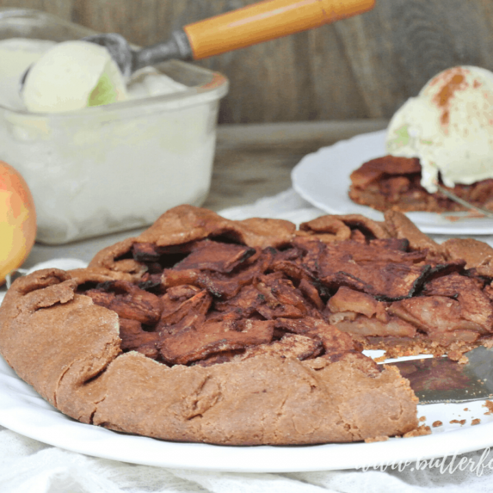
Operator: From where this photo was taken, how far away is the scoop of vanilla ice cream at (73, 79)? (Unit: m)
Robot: 0.547m
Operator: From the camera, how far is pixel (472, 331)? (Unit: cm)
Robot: 43.9cm
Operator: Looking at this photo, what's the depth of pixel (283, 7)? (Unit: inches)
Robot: 22.1in
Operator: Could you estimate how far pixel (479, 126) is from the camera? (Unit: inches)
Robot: 24.5in
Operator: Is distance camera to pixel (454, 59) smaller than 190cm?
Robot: Yes
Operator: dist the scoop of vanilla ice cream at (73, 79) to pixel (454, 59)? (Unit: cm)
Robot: 36.4cm
